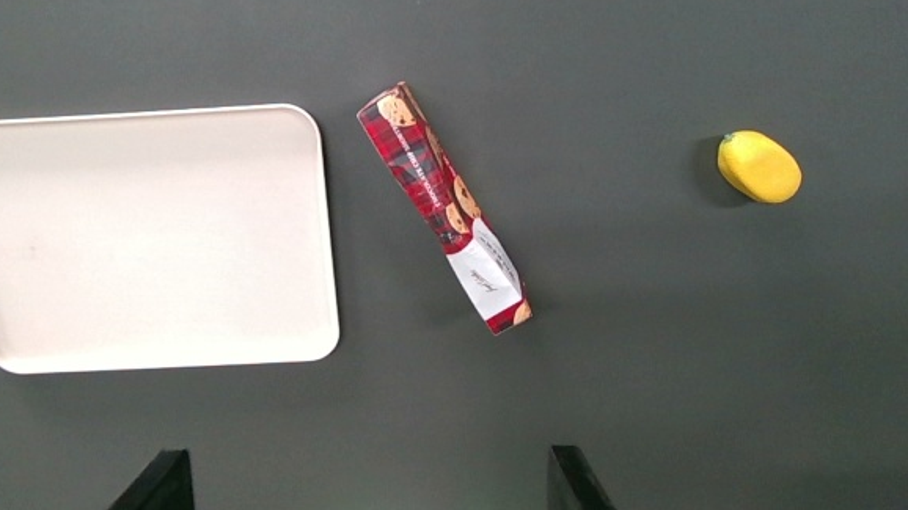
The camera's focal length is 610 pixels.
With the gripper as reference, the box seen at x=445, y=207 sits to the right.
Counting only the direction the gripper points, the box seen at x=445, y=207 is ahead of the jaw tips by 13.8 inches.
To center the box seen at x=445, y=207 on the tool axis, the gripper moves 1.7 inches to the right and 1.3 inches up.
